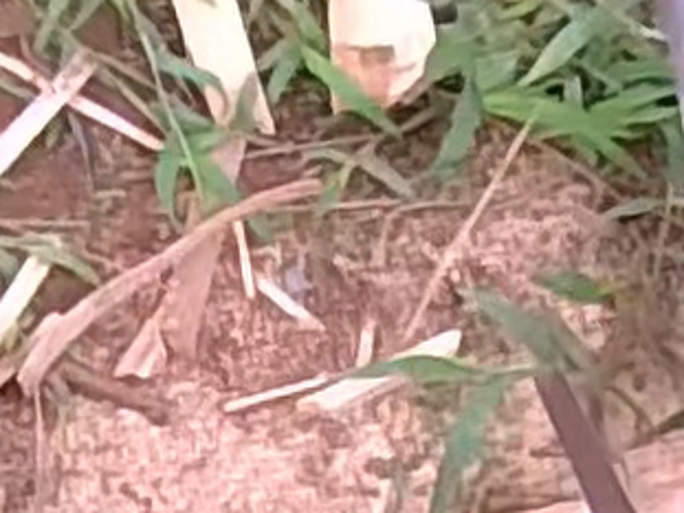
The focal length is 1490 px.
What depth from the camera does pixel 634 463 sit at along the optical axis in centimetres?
73.2

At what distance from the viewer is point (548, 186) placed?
837 mm

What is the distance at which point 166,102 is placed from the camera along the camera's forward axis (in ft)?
2.698

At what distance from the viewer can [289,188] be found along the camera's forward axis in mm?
789

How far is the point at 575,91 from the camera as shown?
0.850 metres

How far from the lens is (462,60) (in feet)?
2.554

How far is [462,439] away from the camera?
72.2 cm

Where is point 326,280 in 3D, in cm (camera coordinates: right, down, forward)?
(-0.8, 1.3, 77.5)

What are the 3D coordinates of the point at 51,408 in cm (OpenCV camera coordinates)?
(-14.0, 7.3, 70.5)

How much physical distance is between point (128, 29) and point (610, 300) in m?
0.305

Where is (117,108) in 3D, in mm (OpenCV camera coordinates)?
(-123, -80, 814)

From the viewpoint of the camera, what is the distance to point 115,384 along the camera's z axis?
721 millimetres

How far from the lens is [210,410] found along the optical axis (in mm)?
724

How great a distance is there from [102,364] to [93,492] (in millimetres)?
68
